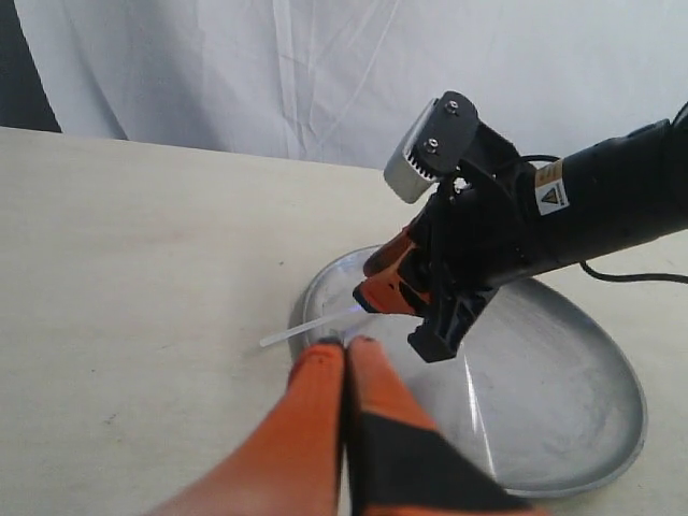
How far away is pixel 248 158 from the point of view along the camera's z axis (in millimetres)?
671

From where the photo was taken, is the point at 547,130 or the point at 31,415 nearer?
the point at 31,415

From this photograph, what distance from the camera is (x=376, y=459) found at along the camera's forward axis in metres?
0.071

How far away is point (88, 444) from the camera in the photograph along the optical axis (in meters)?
0.302

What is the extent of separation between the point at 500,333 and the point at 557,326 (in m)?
0.056

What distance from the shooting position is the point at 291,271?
0.478 metres

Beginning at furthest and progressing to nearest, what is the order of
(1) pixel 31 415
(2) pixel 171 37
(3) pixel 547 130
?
(3) pixel 547 130 > (2) pixel 171 37 > (1) pixel 31 415

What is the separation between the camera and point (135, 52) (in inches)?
30.29

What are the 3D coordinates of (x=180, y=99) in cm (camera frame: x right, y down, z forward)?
(-24.3, -20.1, 79.6)

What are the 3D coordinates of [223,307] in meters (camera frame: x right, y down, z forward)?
(-0.095, 0.059, 0.419)

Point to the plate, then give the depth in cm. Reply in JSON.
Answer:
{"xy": [558, 410], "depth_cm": 38.2}

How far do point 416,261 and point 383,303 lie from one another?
4.5 centimetres

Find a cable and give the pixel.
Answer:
(634,277)

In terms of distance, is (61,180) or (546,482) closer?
(546,482)

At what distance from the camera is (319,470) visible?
68mm

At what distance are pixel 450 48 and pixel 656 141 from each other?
610 millimetres

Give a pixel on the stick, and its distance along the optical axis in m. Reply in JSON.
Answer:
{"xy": [306, 327], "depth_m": 0.389}

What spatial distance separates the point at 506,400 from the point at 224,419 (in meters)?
0.198

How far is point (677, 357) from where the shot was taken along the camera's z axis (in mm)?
468

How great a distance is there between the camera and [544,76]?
0.825 m
